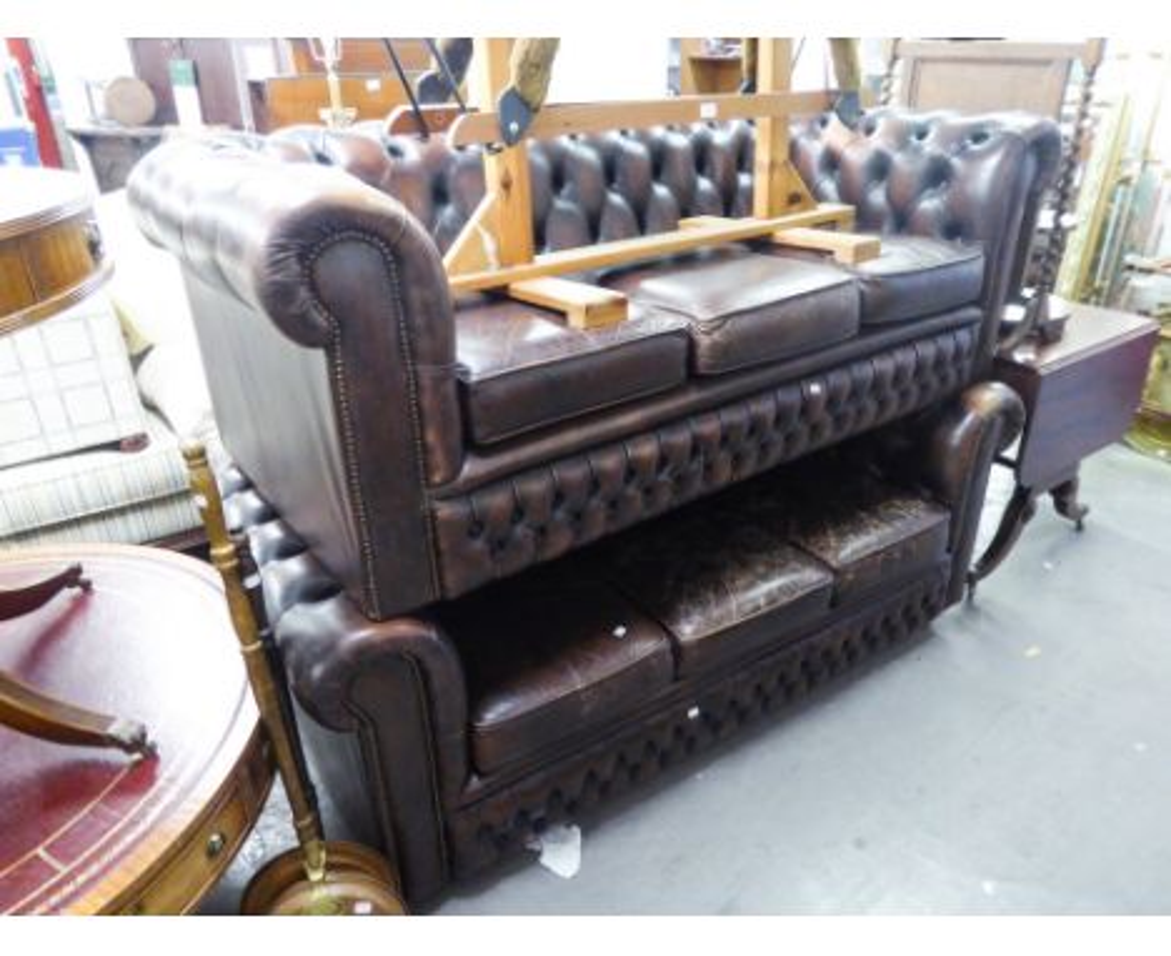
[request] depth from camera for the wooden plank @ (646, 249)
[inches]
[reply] 95.8
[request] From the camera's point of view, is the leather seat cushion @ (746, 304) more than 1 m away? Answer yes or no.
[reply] Yes
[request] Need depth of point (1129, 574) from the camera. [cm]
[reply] 307.1
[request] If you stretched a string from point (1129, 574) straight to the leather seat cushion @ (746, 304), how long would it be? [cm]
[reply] 162.3
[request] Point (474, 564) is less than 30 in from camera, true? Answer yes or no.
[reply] No
